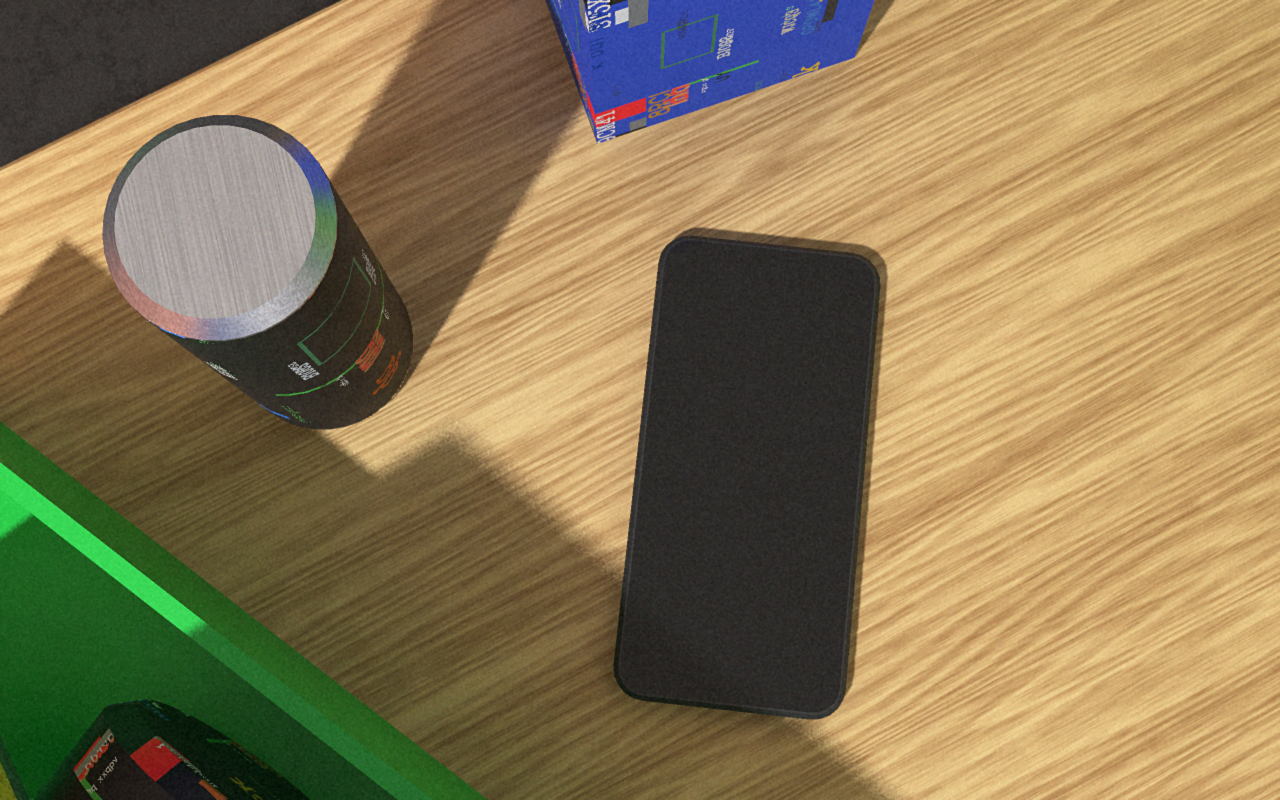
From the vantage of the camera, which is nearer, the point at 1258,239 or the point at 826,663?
the point at 826,663

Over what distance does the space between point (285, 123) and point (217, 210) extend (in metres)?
0.152

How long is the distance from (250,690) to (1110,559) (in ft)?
0.847

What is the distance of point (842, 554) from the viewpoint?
470 millimetres

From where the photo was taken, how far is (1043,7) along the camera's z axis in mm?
509

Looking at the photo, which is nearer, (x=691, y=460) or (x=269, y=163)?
(x=269, y=163)

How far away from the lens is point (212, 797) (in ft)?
1.262

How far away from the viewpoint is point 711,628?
46.6cm

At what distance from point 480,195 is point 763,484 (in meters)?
0.126

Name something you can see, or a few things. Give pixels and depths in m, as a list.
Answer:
- phone (749, 479): 0.473 m

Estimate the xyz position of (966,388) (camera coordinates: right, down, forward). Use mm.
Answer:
(100, -4, 487)

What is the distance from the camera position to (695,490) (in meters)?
0.473

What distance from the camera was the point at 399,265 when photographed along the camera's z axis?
0.493 meters

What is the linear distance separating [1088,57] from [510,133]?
0.185m

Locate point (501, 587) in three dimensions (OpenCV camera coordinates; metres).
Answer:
(-0.041, 0.056, 0.476)

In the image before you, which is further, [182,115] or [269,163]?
[182,115]

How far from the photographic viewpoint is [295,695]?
1.301 ft

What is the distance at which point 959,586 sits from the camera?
0.476m
